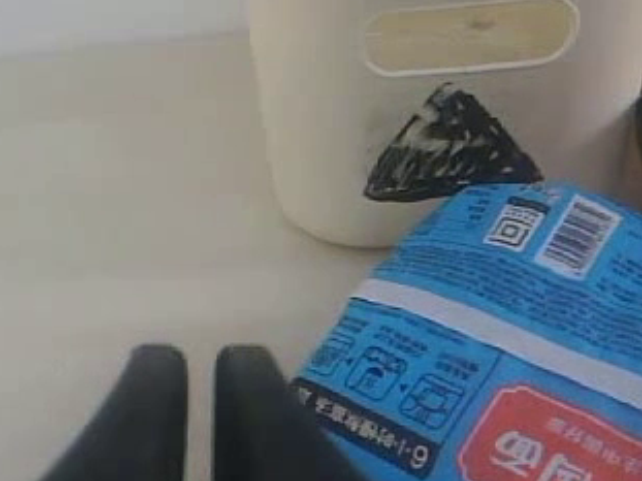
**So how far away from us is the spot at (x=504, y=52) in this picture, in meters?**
Looking through the camera, the spot at (x=504, y=52) is about 0.422 m away.

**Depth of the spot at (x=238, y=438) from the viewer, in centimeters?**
Along the camera's viewing axis, the spot at (x=238, y=438) is 9.1 cm out.

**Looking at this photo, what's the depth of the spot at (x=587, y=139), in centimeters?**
The spot at (x=587, y=139) sits 42.2 cm from the camera.

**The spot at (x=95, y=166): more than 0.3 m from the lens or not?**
yes

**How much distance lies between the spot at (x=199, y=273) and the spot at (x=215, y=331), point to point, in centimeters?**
Measured point to point, the spot at (x=199, y=273) and the spot at (x=215, y=331) are 4.1 cm apart.

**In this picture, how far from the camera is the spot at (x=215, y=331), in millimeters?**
The z-distance from the camera to the spot at (x=215, y=331) is 421 mm.

